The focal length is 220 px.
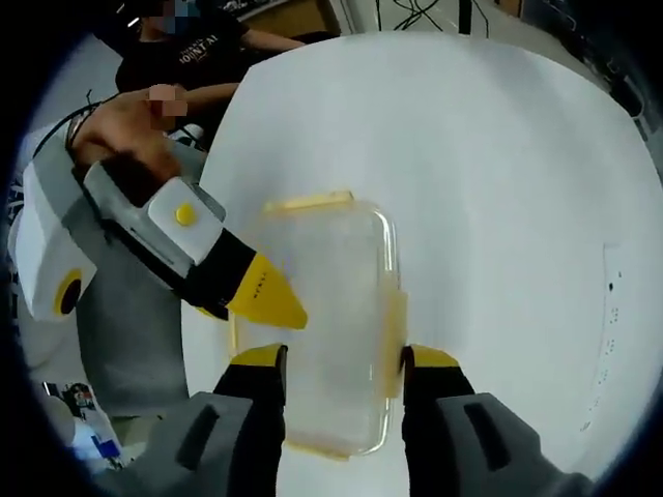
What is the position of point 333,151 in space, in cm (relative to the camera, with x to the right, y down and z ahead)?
(-0.7, -11.0, 22.4)

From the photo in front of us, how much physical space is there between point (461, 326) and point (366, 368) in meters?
0.091

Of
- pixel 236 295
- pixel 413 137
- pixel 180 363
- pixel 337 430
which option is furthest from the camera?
pixel 180 363

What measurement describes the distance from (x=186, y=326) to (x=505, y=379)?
38.6 centimetres

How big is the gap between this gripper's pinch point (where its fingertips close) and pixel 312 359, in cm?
8.7

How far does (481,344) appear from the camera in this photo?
15.1 centimetres

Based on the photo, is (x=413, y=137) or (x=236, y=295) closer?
(x=236, y=295)

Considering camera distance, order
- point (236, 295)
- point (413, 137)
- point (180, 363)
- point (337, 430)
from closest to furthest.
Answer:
point (236, 295), point (337, 430), point (413, 137), point (180, 363)

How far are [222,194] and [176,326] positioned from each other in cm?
20.2

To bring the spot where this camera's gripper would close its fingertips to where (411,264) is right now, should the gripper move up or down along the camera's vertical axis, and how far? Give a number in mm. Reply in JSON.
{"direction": "up", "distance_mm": 44}

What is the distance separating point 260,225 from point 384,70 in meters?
0.280

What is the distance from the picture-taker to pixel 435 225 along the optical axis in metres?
0.181

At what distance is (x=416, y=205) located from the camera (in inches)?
7.44

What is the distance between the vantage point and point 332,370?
0.600 feet

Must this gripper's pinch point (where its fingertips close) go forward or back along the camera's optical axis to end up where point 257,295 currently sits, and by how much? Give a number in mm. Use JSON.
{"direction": "back", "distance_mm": 46}

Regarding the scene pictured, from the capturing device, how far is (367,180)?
20.6 centimetres

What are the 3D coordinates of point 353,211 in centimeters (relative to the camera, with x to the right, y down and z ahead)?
(1.3, -3.8, 20.4)

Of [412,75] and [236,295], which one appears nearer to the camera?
[236,295]

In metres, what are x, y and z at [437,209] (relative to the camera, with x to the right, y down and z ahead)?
(0.089, -0.038, 0.183)

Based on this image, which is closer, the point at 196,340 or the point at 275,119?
the point at 196,340

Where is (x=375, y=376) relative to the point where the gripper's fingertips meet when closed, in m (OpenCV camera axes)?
(0.021, 0.056, 0.044)

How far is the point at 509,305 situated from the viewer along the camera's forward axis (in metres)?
0.149

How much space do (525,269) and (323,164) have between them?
9.19 inches

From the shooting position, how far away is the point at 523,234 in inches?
6.10

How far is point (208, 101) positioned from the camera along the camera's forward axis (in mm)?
456

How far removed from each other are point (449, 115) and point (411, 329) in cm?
23.6

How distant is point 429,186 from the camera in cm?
18.9
